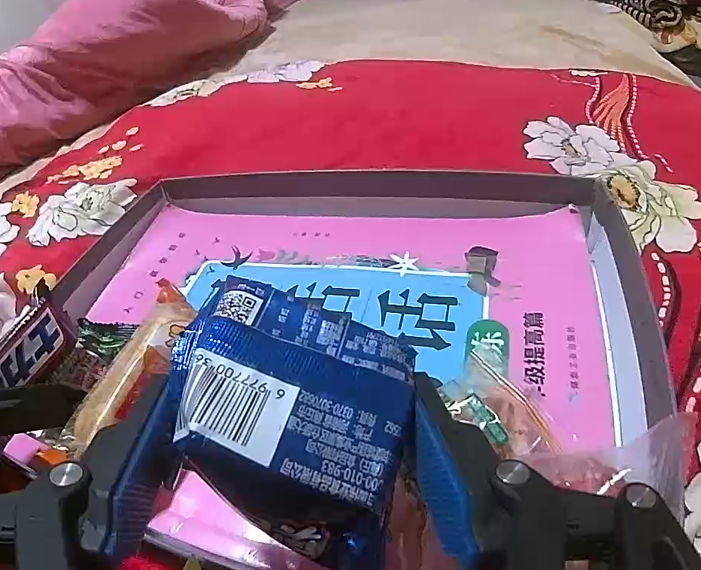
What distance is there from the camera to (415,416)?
107mm

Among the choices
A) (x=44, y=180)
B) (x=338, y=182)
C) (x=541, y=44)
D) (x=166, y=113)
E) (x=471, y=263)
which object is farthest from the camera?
(x=541, y=44)

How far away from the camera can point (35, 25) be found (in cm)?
196.7

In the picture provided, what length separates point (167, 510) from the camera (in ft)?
0.515

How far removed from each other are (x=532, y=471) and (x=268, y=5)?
149.2cm

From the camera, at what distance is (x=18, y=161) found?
1.874 ft

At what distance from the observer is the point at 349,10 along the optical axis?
3.741 feet

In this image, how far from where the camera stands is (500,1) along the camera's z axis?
42.23 inches

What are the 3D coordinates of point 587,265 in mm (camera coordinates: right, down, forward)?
(125, -9, 220)

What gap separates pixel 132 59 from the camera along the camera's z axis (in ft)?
2.133

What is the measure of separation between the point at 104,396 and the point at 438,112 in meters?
0.380

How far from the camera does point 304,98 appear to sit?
0.491m

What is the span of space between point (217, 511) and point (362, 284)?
0.135 meters

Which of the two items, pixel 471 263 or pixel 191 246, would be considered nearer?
pixel 471 263

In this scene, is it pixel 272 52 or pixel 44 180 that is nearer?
pixel 44 180

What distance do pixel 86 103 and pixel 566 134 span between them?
70.4 centimetres

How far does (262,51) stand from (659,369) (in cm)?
90.4

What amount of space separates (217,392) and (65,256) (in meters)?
0.256

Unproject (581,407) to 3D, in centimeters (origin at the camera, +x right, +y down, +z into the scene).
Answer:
(9.5, 5.0, 16.7)

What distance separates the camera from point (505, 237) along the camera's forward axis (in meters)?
0.252

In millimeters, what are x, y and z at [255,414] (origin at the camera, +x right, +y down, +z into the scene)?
(-19, 27, 93)

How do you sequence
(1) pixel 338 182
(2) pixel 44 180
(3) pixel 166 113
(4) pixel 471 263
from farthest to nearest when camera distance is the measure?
(3) pixel 166 113
(2) pixel 44 180
(1) pixel 338 182
(4) pixel 471 263

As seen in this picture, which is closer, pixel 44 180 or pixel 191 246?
pixel 191 246
